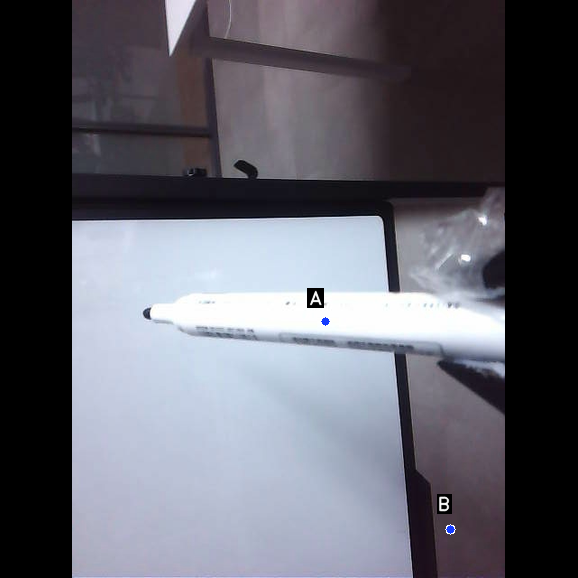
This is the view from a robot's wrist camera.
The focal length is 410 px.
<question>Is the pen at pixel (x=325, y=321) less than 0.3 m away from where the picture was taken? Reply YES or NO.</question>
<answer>YES.</answer>
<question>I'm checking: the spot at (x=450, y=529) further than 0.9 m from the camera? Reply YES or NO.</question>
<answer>YES.</answer>
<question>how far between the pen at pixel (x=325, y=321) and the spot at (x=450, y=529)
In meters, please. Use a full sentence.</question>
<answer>Taking depth into account, the pen at pixel (x=325, y=321) and the spot at (x=450, y=529) are 1.72 m apart.</answer>
